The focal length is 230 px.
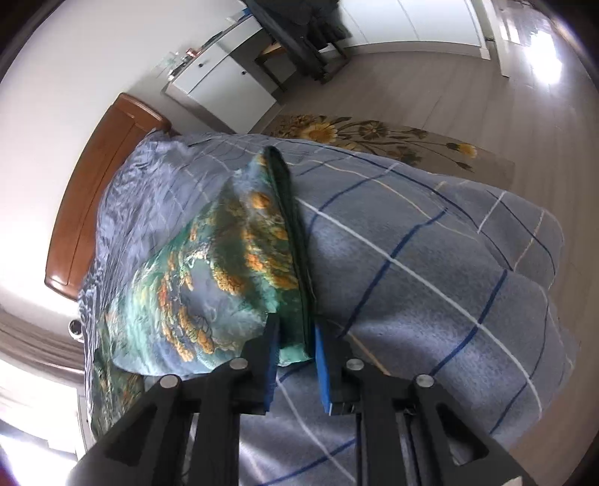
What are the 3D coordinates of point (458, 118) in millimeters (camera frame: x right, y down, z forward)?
(646, -559, 614)

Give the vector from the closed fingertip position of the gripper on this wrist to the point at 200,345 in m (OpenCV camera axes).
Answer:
(-0.067, 0.024, 0.012)

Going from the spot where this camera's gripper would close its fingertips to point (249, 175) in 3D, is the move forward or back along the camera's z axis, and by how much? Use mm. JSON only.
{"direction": "forward", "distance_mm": 26}

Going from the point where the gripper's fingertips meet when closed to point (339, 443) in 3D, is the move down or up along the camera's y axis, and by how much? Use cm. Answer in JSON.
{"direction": "down", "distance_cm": 5.4}

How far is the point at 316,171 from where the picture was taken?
17.7 cm

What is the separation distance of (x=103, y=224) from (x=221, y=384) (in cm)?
165.6

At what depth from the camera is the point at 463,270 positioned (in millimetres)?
87

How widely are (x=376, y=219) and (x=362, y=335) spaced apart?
63 millimetres

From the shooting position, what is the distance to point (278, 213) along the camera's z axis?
0.442 feet

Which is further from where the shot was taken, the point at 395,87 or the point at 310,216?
the point at 395,87

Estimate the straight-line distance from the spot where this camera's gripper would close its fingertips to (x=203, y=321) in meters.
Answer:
0.066

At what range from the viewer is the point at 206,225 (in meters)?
0.167

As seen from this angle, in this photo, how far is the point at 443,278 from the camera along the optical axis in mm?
90

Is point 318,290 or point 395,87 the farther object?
point 395,87

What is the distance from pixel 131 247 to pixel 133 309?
1.421 feet

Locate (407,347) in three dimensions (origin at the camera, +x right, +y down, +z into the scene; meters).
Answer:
(0.050, 0.040, 0.089)

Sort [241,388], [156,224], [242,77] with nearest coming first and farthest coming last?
[241,388], [156,224], [242,77]

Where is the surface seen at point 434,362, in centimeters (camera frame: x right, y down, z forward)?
(6.1, 4.5, 8.0)

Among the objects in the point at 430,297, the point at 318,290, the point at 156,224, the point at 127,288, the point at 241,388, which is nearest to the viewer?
the point at 241,388

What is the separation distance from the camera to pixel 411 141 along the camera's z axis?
2.354ft

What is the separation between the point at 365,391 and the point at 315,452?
65 millimetres

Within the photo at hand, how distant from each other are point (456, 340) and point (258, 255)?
0.110 metres

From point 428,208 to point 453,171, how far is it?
0.685 metres

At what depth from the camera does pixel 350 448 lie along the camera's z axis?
0.080m

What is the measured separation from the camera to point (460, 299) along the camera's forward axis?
0.267 feet

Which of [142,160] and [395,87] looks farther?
[142,160]

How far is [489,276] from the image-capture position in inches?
3.10
